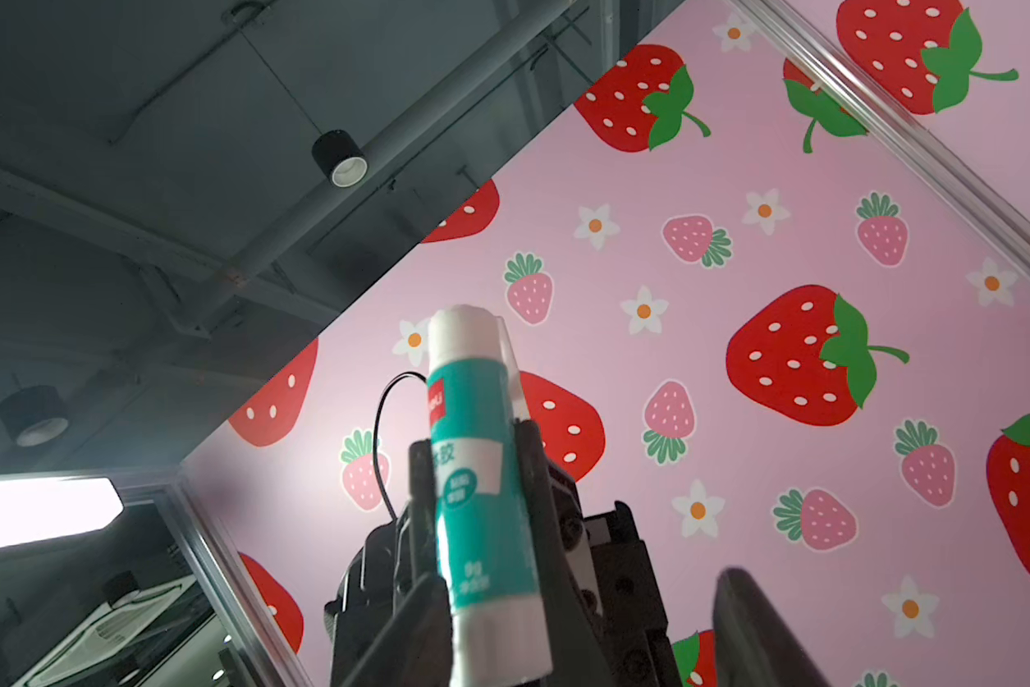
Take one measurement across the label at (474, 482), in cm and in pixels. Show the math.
Physical size: about 1.7 cm
Endpoints: (436, 489), (520, 475)
Apparent size = sqrt((520 - 436)^2 + (489 - 475)^2) = 85 px
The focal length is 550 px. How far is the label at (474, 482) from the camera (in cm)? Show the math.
Depth = focal length * physical size / apparent size = 550 * 1.7 / 85 = 11.0 cm
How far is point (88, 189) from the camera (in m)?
2.123
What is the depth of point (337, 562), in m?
0.682
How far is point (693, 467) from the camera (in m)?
0.675
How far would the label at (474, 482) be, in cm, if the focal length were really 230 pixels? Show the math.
Depth = focal length * physical size / apparent size = 230 * 1.7 / 85 = 4.6 cm
